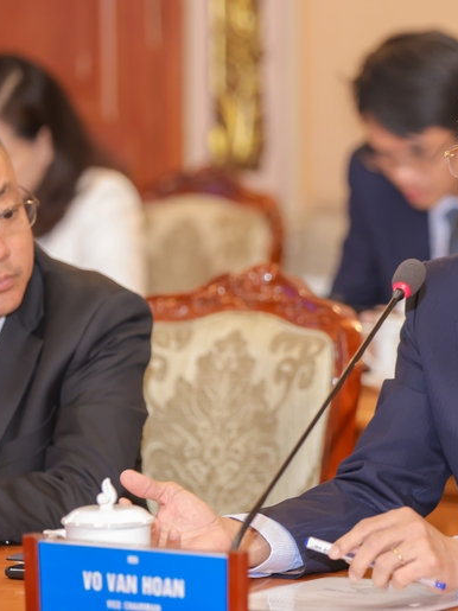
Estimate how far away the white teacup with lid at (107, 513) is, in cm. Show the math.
Edges: (44, 532), (151, 541)
Actual size across the line of sight: about 9.1 cm
Size in pixels = sqrt((151 - 44)^2 + (541 - 532)^2) = 107 px
Focal length: about 2460 px
Depth = focal length * actual size / size in pixels = 2460 * 9.1 / 107 = 209.2 cm
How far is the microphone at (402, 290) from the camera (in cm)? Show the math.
Edges: (415, 258), (236, 549)
Actual size across the line of sight: about 32.0 cm
Size in pixels = sqrt((415 - 236)^2 + (549 - 258)^2) = 342 px
Depth = focal length * actual size / size in pixels = 2460 * 32.0 / 342 = 230.2 cm
